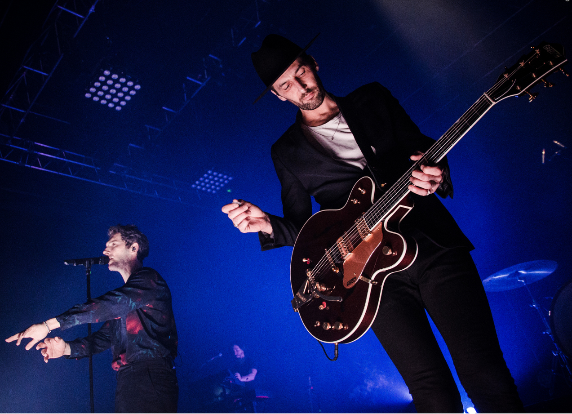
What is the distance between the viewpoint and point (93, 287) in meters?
7.52

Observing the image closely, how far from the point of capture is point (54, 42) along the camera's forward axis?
5609mm

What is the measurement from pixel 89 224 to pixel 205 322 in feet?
12.0

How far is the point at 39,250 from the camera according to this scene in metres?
7.09

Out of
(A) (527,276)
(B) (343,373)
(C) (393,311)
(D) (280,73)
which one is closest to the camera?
(C) (393,311)

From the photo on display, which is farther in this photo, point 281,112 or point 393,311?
point 281,112

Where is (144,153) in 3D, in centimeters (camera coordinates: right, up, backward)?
(-329, 126, -796)

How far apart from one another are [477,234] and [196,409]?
6.99 metres

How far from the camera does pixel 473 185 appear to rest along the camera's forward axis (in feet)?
23.5

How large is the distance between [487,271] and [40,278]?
356 inches

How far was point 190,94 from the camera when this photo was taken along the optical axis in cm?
703

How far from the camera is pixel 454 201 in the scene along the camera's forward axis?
742cm

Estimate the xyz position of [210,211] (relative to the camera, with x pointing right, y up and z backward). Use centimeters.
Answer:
(-214, -13, -975)

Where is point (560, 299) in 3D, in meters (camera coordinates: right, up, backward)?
(3.58, -1.20, -4.45)

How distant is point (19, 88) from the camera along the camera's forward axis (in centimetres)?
610

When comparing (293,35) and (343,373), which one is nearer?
(293,35)

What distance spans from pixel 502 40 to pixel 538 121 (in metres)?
1.73

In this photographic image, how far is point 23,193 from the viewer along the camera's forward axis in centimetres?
752

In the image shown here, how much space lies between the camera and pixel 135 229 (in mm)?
4582

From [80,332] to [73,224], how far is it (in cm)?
244

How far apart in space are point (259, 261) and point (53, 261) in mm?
4649

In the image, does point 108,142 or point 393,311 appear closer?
point 393,311

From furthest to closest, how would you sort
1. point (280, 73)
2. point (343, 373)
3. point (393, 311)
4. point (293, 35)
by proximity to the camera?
point (343, 373) → point (293, 35) → point (280, 73) → point (393, 311)
